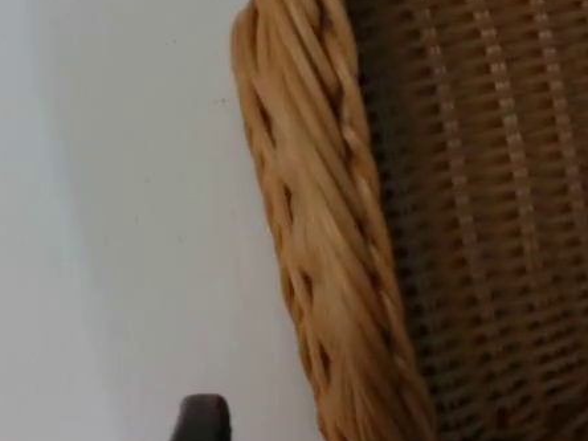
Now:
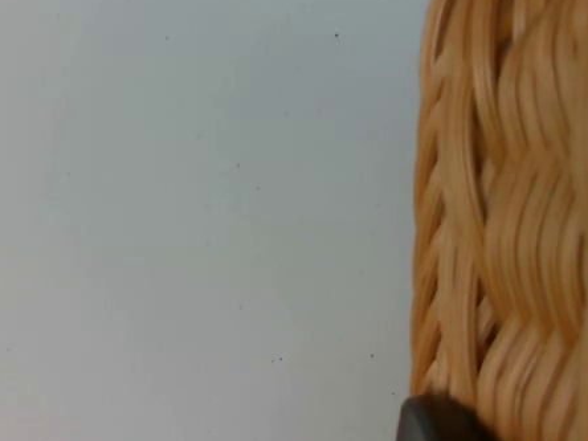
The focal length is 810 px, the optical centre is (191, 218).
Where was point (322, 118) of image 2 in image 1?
out of view
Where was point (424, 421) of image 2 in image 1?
on the gripper
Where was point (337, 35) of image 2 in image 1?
out of view
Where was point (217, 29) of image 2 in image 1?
out of view
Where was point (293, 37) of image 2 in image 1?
out of view
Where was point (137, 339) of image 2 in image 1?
[57, 77]
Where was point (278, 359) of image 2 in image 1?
[219, 100]
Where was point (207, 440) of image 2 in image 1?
[145, 186]
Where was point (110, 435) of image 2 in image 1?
[36, 182]
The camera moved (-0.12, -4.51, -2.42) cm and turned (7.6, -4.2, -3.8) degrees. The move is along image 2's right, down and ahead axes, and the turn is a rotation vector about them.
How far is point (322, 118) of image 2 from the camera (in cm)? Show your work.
Same point in image 1: out of view, so can't triangulate
Estimated depth ≈ 26.7 cm
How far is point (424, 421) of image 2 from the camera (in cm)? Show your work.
Same point in image 1: it moves with the camera, so can't triangulate
Estimated depth ≈ 10.6 cm
